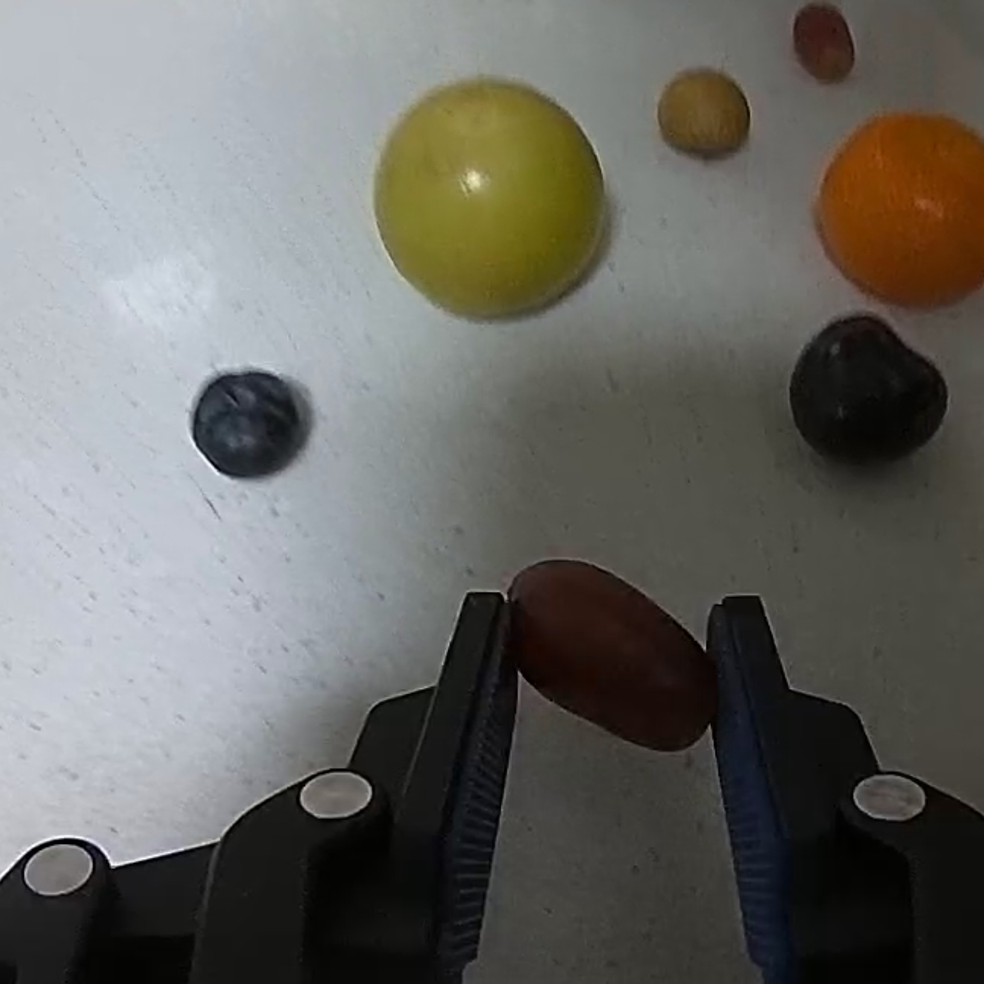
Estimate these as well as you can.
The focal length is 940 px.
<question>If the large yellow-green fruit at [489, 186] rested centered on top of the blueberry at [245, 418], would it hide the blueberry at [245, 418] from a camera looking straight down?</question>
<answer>Yes</answer>
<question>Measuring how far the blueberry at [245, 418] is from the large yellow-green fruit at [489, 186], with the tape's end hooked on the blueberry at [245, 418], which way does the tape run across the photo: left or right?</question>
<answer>Right</answer>
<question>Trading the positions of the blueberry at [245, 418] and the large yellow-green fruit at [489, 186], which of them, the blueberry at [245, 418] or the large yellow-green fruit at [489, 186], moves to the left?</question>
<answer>The large yellow-green fruit</answer>
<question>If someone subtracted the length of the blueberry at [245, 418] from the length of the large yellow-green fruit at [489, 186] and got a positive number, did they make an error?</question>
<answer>No</answer>
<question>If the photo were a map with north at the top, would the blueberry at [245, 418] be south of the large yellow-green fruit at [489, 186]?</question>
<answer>Yes</answer>
